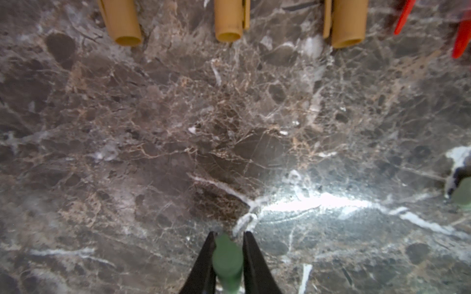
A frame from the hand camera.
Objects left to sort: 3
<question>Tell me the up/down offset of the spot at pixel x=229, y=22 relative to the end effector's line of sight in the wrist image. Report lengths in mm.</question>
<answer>up by 101</answer>
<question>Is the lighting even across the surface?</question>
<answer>No, there is a bright glare on the lower right part of the surface.</answer>
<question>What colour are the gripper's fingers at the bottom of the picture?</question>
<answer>Black</answer>
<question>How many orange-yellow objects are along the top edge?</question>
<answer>Three</answer>
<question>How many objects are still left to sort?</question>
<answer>3 objects</answer>
